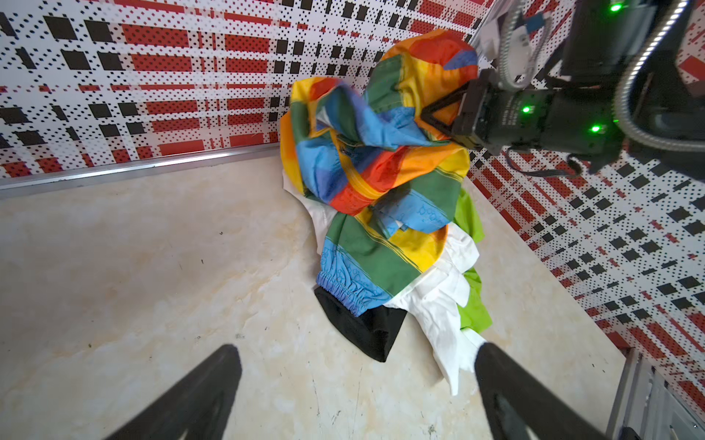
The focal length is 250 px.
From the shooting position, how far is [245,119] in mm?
488

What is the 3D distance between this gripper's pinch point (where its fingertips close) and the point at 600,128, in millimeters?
267

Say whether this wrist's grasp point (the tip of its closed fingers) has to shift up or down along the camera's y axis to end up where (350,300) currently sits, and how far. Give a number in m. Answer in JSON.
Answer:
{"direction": "down", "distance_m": 0.063}

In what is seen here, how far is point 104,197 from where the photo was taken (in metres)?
0.349

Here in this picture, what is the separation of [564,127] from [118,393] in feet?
1.643

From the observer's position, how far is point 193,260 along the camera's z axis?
1.133 ft

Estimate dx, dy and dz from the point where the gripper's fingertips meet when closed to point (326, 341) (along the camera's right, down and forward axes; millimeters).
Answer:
(-41, 113, 254)

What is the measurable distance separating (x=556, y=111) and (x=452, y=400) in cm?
37.5

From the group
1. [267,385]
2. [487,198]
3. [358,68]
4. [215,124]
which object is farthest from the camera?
[487,198]

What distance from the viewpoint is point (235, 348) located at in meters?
0.097

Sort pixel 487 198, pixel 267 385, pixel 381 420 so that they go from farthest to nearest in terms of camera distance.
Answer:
pixel 487 198 → pixel 381 420 → pixel 267 385

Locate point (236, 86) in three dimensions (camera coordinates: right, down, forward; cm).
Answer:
(-20.8, -21.3, 42.7)

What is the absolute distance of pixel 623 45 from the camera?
0.186 meters

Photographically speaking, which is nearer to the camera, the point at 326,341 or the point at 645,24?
the point at 645,24

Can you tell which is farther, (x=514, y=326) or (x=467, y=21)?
(x=467, y=21)

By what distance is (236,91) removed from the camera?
0.432 meters

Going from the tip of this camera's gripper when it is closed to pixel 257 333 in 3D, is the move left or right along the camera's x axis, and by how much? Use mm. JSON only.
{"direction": "left", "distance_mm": 130}

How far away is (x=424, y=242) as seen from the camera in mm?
371

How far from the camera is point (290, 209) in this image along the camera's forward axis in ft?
1.465

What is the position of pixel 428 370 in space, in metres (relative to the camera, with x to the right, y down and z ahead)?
(0.109, 0.218, 0.376)

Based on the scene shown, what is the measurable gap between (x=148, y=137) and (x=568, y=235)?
91.1 centimetres

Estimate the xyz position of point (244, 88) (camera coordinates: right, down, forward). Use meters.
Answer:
(-0.199, -0.215, 0.437)

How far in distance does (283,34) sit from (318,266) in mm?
360

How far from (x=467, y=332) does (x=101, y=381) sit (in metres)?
0.471

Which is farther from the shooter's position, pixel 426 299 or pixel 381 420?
pixel 426 299

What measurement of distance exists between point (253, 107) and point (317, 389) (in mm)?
460

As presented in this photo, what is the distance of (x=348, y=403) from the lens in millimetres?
318
